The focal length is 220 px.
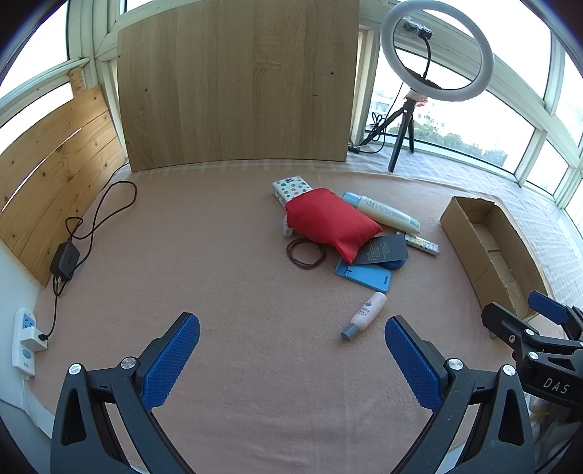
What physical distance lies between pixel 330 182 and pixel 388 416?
0.40m

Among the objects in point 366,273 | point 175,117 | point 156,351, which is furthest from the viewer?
point 175,117

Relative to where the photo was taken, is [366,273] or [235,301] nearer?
[235,301]

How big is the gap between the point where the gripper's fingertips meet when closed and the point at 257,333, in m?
0.13

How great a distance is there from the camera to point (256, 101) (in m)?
0.39

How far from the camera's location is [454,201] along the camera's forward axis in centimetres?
31.9

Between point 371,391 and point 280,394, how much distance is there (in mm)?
99

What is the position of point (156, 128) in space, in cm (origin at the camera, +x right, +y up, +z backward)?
(-32.0, 28.1, -40.0)

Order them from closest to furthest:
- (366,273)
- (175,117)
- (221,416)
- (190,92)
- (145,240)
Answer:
(221,416) < (366,273) < (145,240) < (190,92) < (175,117)

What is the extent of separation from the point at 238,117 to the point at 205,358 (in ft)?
1.47

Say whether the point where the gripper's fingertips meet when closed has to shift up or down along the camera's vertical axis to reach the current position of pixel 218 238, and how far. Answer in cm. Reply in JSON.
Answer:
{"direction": "up", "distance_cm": 5.0}

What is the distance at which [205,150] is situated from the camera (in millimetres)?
455

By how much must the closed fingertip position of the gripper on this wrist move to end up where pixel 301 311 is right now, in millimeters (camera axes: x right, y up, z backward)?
(10, -42, -132)

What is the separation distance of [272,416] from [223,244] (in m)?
0.24

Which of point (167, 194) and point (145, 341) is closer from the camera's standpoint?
point (145, 341)

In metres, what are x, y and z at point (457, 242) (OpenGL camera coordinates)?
(0.295, 0.011, -0.322)

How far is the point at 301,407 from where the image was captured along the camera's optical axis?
19.0 cm

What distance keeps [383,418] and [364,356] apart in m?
0.08

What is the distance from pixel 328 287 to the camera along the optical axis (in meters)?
0.28

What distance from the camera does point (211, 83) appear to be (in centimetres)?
35.4

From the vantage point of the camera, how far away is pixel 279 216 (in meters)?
0.36

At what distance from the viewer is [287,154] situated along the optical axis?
47.8 cm

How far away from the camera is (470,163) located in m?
0.59

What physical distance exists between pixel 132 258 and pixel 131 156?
1.076 feet

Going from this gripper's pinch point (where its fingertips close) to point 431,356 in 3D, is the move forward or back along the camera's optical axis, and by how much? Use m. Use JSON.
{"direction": "back", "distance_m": 0.063}

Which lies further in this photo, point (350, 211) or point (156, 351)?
point (350, 211)

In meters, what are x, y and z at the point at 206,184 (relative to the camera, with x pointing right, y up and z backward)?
(-0.175, 0.129, -0.418)
